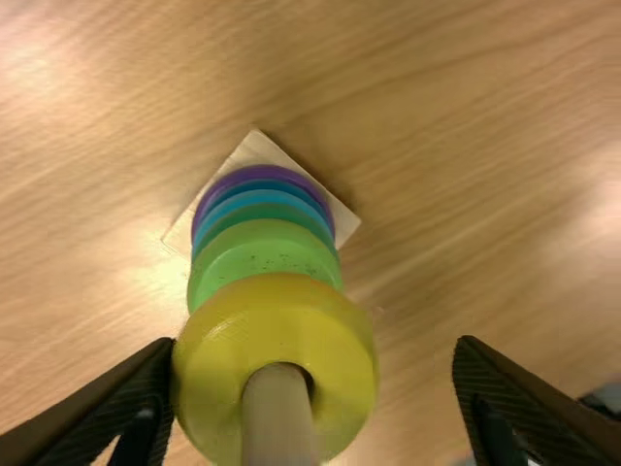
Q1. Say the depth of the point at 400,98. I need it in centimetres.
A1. ~23.2 cm

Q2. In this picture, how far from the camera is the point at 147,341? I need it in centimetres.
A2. ~24.9 cm

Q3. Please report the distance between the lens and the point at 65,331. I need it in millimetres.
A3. ~239 mm

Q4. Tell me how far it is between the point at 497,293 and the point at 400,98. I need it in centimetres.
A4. ~15.9 cm

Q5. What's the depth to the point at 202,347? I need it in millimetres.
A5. ~76 mm

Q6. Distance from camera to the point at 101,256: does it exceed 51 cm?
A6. No

